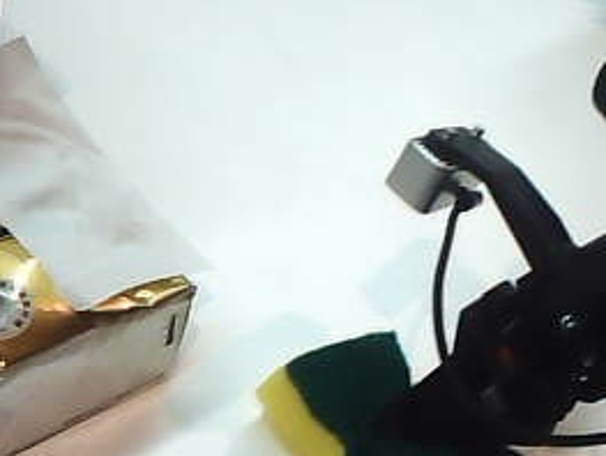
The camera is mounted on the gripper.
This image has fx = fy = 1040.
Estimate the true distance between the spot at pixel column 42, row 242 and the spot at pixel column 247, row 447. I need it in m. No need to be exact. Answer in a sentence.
Between the spot at pixel column 42, row 242 and the spot at pixel column 247, row 447, the distance is 0.12 metres.
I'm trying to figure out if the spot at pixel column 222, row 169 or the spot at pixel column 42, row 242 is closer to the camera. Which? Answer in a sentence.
Between the spot at pixel column 222, row 169 and the spot at pixel column 42, row 242, the one that comes first in depth is the spot at pixel column 42, row 242.
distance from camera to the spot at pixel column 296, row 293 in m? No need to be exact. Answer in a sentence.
In this image, the depth of the spot at pixel column 296, row 293 is roughly 0.51 metres.
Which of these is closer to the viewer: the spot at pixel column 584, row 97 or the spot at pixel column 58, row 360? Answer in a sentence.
Weighing the spot at pixel column 584, row 97 against the spot at pixel column 58, row 360 for camera distance, the nearer is the spot at pixel column 58, row 360.
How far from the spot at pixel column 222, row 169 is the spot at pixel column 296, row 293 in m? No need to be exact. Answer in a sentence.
The 3D distance between the spot at pixel column 296, row 293 and the spot at pixel column 222, row 169 comes to 0.09 metres.
